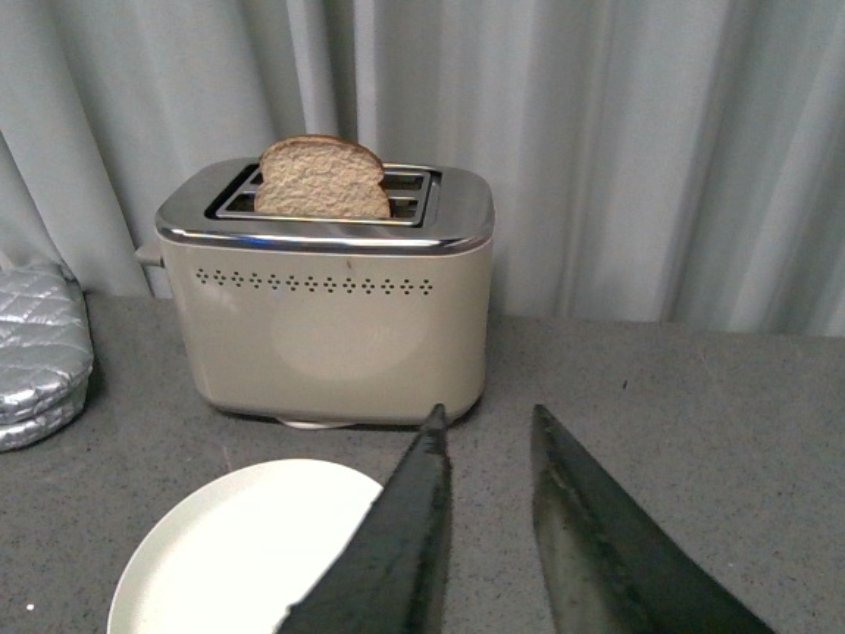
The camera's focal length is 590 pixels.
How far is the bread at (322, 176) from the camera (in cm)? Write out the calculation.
Actual size ~ 9.1 cm
Edges: (261, 173), (383, 180)
Size in pixels = sqrt((383 - 261)**2 + (180 - 173)**2) = 122 px
Depth = focal length * actual size / size in pixels = 590 * 9.1 / 122 = 44.0 cm
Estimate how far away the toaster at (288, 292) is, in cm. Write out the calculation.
Actual size ~ 23.6 cm
Edges: (171, 287), (488, 301)
Size in pixels = sqrt((488 - 171)**2 + (301 - 287)**2) = 317 px
Depth = focal length * actual size / size in pixels = 590 * 23.6 / 317 = 43.9 cm
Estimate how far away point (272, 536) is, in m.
0.402
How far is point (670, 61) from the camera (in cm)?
50.9
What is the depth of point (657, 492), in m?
0.438
